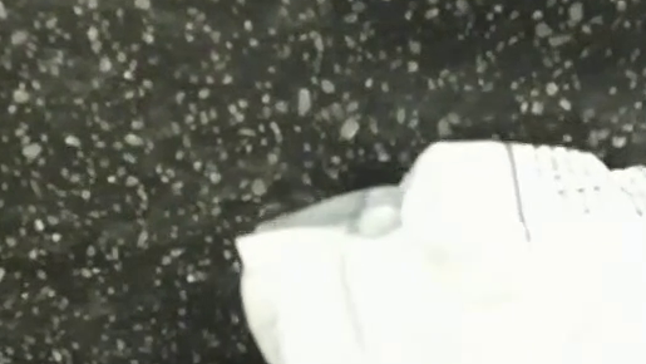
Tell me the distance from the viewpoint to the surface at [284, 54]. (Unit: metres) Around 0.166 m.
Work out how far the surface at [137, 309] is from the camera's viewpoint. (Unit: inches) Around 7.4 in.
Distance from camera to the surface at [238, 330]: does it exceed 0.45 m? No.
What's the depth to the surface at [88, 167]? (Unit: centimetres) Around 17.8 cm.
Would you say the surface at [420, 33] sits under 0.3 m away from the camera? Yes.
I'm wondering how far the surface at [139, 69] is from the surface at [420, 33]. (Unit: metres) Around 0.051 m.
